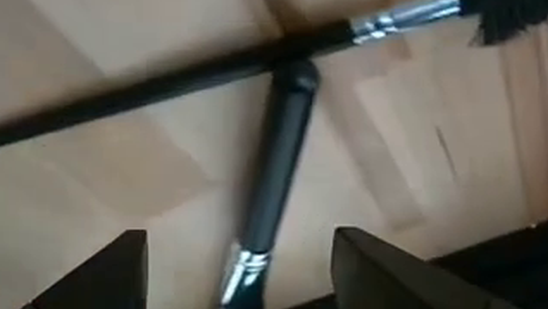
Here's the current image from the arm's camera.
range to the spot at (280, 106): 12.9 cm
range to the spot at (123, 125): 13.2 cm
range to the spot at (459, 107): 14.5 cm
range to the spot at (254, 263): 17.5 cm
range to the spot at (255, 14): 11.5 cm
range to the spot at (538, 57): 13.7 cm
